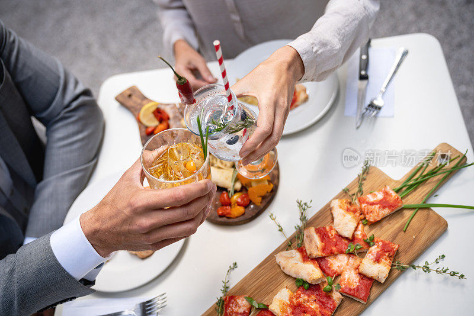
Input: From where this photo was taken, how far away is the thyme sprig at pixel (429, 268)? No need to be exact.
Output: approximately 0.85 m
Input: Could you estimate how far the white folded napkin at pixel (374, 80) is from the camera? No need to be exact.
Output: approximately 1.04 m
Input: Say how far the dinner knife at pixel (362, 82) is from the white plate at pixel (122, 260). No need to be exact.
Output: approximately 0.60 m
